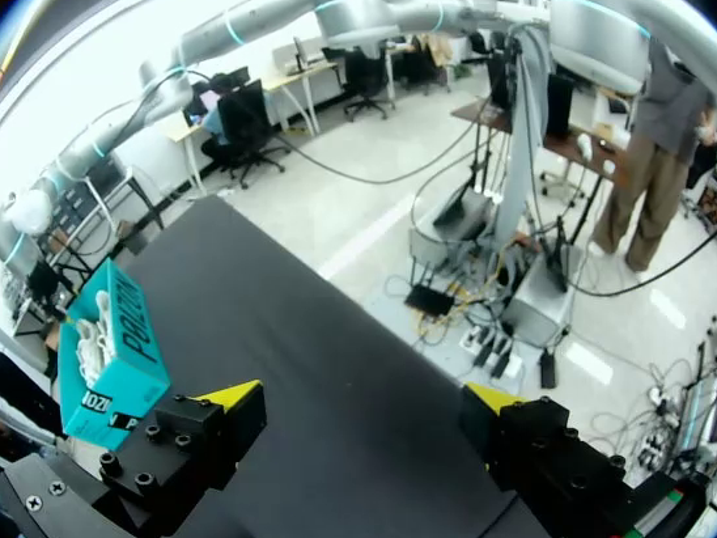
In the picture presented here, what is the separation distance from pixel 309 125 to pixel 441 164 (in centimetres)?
164.8

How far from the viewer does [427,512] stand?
259 mm

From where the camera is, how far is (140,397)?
389 mm

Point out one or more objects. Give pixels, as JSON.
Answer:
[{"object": "shoebox", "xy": [109, 354]}]

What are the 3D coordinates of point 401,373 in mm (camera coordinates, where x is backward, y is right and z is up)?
(-404, 66, -162)

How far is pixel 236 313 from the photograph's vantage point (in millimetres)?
534

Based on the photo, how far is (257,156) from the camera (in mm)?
2485

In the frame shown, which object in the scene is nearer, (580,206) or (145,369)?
(145,369)

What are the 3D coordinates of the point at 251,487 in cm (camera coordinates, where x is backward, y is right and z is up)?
(-31.1, -17.2, -34.2)

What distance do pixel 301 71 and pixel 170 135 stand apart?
1.571 meters

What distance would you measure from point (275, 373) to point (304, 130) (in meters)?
3.254

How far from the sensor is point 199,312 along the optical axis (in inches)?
21.90

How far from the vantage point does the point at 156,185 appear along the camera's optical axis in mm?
2393

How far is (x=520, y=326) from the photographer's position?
0.968 metres

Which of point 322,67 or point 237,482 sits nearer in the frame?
point 237,482

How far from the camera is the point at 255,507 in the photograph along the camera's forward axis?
11.35 inches

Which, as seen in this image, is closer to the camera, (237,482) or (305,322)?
(237,482)

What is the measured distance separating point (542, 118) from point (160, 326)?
1.196 m
